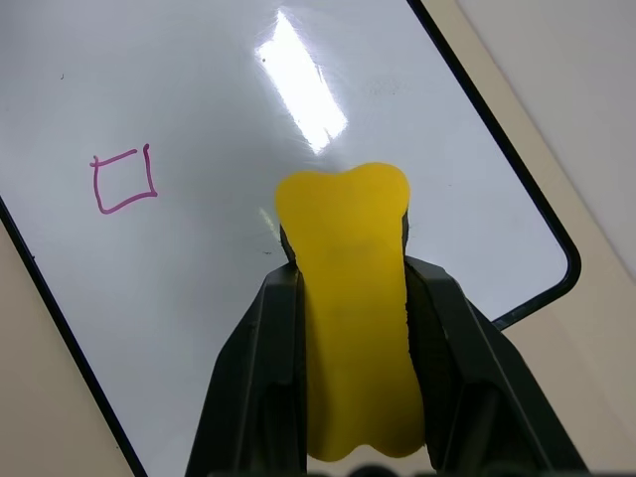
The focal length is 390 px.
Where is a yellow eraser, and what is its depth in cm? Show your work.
Pixel: (341, 219)
Endpoints: (339, 174), (374, 447)
Apparent span = sqrt((374 - 339)**2 + (447 - 174)**2) = 275 px
Physical span ~ 5.7 cm
Depth = focal length * physical span / apparent span = 390 * 5.7 / 275 = 8.1 cm
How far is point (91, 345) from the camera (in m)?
0.162
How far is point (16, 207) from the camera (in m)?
0.163
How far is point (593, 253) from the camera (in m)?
0.156
